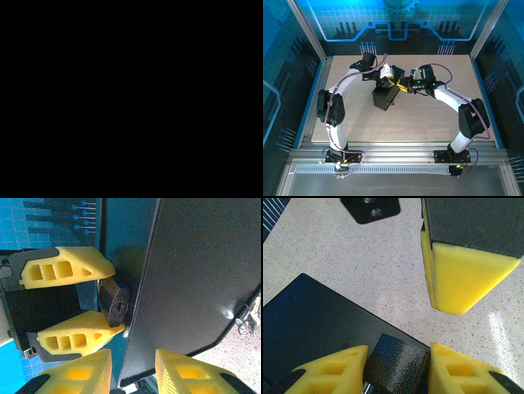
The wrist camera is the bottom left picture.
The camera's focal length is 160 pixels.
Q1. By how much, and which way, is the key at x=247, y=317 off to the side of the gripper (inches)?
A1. Right by 5.9 inches

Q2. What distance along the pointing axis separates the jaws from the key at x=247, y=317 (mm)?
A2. Roughly 106 millimeters

